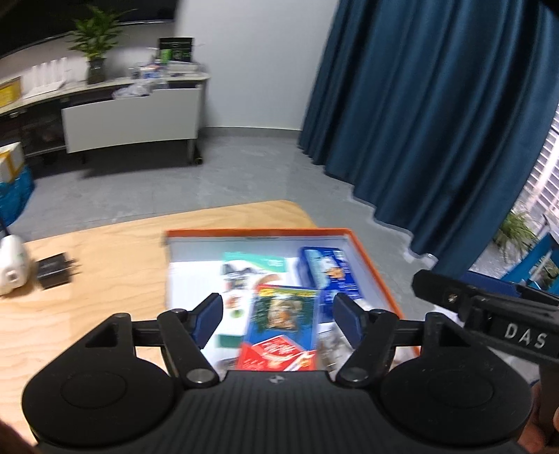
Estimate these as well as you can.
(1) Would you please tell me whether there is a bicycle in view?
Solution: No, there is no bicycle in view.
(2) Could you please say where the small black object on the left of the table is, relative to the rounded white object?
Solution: Next to it, on its right
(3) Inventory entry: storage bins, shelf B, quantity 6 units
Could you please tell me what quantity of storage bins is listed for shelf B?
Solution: The listed quantity is 6 units.
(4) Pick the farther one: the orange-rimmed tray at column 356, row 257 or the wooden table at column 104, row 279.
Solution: the orange-rimmed tray
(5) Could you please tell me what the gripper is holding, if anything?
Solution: The gripper doesn't appear to be holding anything.
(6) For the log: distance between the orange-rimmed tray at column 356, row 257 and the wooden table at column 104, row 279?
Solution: 31.4 cm
